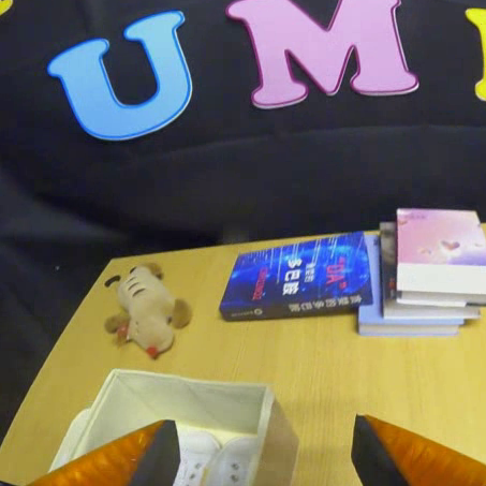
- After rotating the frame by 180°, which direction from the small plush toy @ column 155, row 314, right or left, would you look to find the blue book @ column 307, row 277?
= left
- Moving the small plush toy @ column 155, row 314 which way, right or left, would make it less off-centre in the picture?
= right
